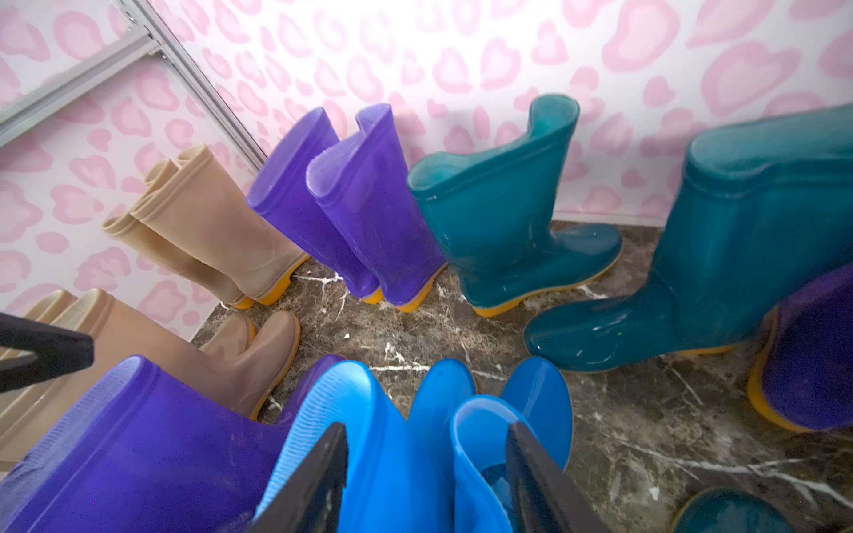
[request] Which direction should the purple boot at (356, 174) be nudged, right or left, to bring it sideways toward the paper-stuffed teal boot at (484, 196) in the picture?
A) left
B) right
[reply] B) right
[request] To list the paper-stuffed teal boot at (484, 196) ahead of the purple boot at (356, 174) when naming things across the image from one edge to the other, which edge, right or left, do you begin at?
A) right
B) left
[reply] A) right
